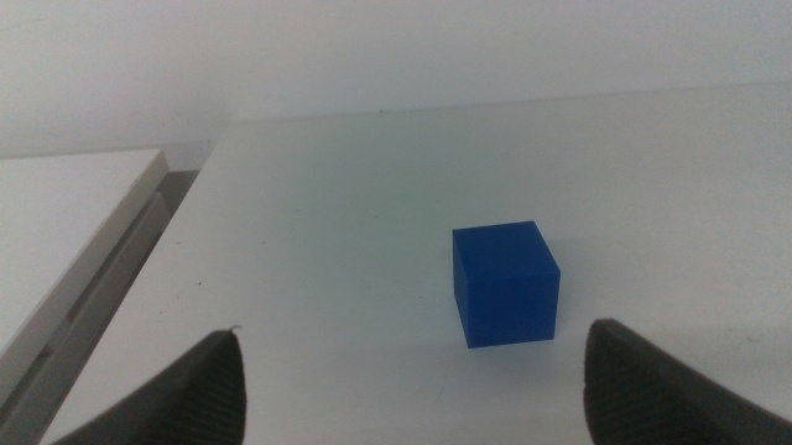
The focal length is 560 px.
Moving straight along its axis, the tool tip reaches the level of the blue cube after 6.4 in.
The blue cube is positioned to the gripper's right.
